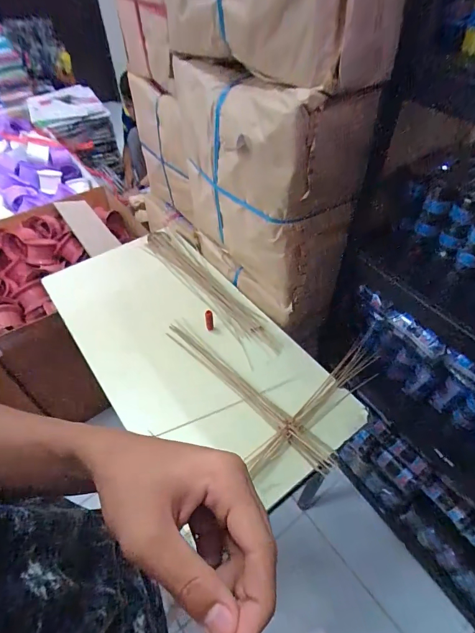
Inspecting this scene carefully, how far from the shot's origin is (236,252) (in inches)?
33.45

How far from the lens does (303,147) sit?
0.547m

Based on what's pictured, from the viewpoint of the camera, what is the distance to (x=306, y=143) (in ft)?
1.776

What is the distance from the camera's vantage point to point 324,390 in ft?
2.368

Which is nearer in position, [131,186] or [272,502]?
[272,502]

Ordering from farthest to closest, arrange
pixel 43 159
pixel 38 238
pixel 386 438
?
pixel 43 159 > pixel 38 238 > pixel 386 438

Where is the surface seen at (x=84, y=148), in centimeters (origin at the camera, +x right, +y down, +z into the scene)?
(-90.8, -99.7, 213.8)

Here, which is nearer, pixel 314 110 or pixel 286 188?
pixel 314 110

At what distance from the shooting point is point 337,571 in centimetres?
121.2

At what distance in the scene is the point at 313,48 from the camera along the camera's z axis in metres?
0.462

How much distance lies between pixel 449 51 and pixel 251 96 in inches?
11.46

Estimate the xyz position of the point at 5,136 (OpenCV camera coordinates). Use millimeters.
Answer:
(-1320, -1026, 2047)

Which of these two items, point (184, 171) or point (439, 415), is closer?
point (439, 415)

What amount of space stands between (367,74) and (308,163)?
5.40 inches

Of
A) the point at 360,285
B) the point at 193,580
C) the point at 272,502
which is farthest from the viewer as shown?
the point at 360,285

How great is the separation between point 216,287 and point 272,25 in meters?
0.563

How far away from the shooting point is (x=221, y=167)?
70.4 centimetres

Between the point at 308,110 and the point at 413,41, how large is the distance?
178 mm

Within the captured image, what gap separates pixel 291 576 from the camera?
1245 mm

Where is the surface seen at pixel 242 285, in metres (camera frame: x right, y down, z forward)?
(0.014, -0.080, 0.937)

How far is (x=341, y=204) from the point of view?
70.4 centimetres

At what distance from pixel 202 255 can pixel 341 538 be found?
1073mm

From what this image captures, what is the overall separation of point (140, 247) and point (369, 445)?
879mm
